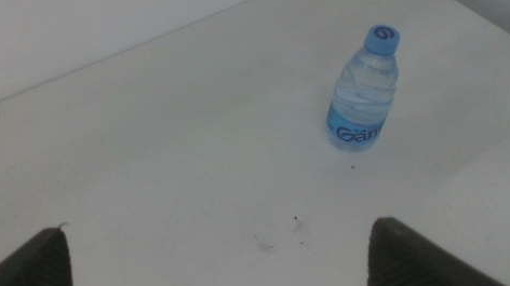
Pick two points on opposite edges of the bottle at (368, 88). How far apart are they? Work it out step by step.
Real size ≈ 5.8 cm
Opposite edges: (338, 80), (392, 95)
Size in the image = sqrt((392 - 338)^2 + (95 - 80)^2) = 56 px
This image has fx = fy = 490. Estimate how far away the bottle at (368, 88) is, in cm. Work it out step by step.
Depth = focal length * real size / size in the image = 490 * 5.8 / 56 = 50.8 cm
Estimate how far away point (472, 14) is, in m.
0.74
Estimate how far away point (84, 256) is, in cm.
52.1
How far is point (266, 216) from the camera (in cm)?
54.4
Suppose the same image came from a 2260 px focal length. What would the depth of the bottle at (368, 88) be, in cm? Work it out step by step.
Depth = focal length * real size / size in the image = 2260 * 5.8 / 56 = 234.1 cm
